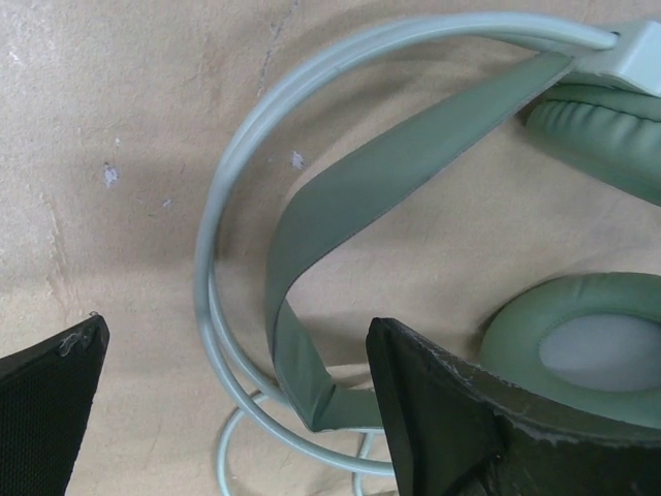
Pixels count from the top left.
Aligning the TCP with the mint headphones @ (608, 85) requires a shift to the right.
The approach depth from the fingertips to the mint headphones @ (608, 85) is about 0.045 m.
